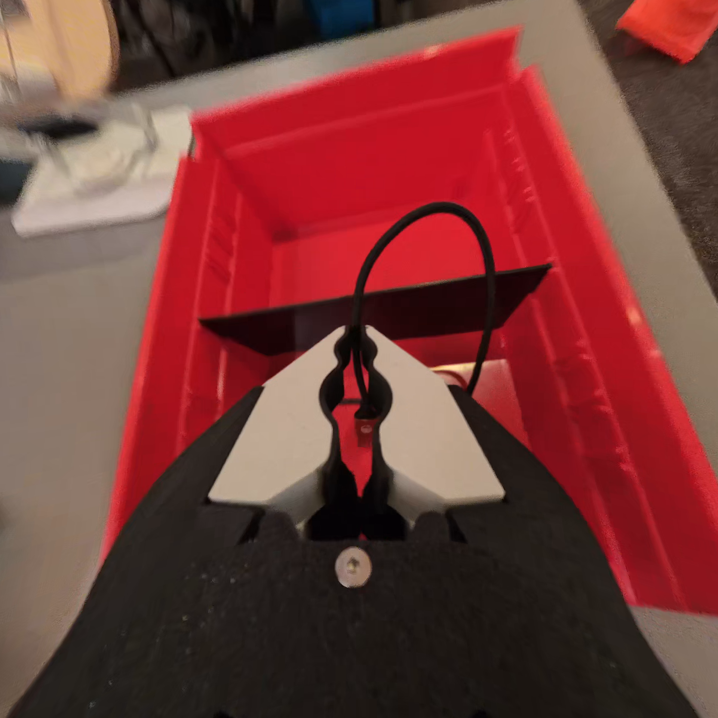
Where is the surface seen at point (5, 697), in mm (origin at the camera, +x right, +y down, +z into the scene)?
(-235, 225, 200)

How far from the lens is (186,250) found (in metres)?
0.183

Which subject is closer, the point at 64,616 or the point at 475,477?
the point at 475,477

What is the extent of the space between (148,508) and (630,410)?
15.6 cm

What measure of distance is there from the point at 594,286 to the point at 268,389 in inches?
5.42

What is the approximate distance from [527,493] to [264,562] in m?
0.054

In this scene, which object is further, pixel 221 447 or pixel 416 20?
pixel 416 20

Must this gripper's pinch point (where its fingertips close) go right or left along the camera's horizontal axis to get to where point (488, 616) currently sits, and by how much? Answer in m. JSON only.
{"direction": "right", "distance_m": 0.020}

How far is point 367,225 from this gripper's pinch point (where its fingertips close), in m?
0.162

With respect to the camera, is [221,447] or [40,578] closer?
[221,447]

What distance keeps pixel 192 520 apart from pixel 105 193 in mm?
462

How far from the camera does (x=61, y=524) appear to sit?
0.771 ft

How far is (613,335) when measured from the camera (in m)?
0.119

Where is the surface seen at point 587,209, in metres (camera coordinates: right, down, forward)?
(0.098, -0.064, 0.129)

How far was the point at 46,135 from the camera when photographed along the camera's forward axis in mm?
400

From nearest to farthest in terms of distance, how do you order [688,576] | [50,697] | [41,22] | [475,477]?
1. [50,697]
2. [475,477]
3. [688,576]
4. [41,22]

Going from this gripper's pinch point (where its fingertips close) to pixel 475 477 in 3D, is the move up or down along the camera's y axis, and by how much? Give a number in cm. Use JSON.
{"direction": "down", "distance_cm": 4.2}

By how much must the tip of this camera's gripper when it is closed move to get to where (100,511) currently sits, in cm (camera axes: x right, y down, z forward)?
(-19.9, 13.3, 8.1)

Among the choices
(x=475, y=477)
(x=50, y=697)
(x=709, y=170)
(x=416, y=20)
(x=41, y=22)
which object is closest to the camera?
(x=50, y=697)

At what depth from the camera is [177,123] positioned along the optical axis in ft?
1.245

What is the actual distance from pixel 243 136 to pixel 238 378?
0.175 m

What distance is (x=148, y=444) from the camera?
14.0 centimetres

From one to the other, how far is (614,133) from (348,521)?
38.4 centimetres

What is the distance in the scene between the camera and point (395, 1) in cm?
156.1

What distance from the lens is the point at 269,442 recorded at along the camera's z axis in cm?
7.6

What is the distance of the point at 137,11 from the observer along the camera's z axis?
4.347 feet

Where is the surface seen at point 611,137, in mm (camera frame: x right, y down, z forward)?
(219, -193, 262)
